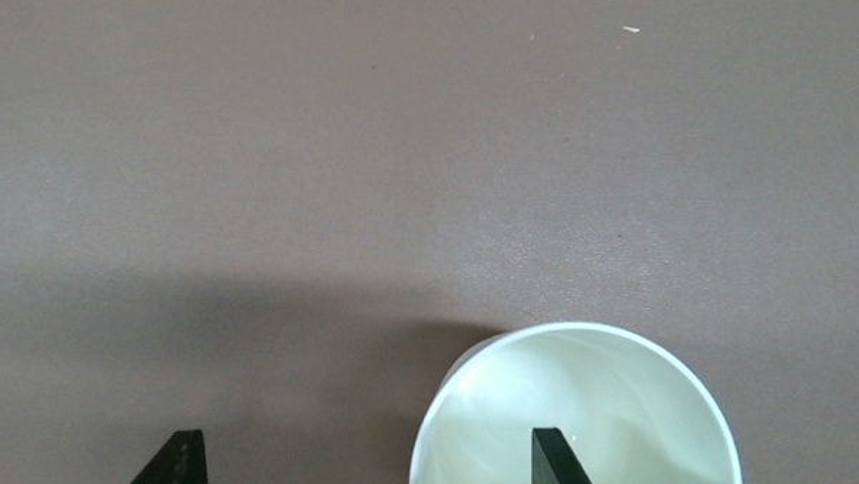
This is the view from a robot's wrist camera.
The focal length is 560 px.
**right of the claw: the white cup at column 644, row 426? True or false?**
True.

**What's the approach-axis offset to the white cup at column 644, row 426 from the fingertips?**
0.7 in.

